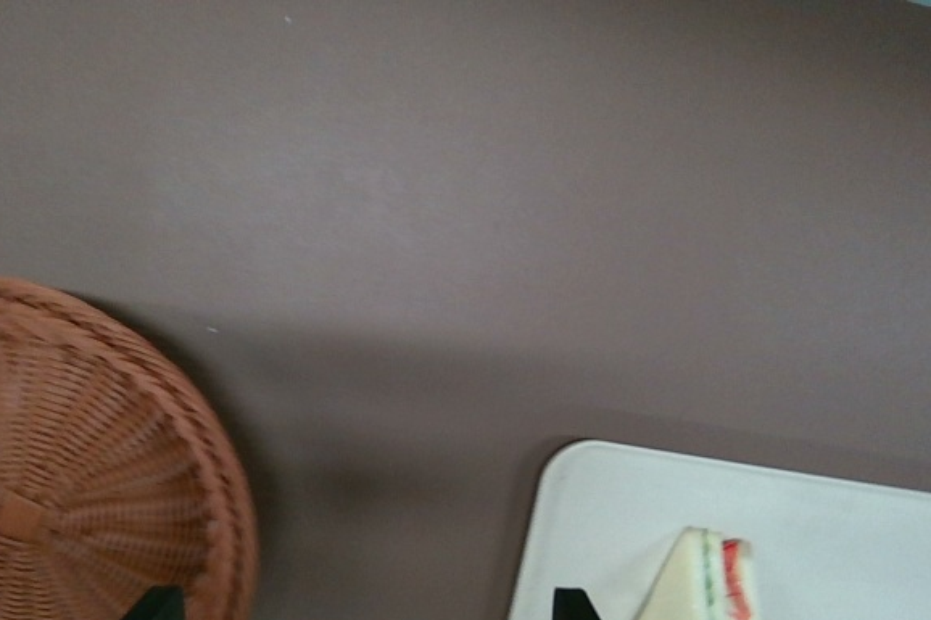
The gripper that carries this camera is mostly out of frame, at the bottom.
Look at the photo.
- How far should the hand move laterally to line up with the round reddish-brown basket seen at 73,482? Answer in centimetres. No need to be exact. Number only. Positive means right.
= -20
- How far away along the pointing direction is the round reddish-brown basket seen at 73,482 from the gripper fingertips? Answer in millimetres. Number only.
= 214
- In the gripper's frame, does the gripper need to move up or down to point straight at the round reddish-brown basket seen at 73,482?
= down
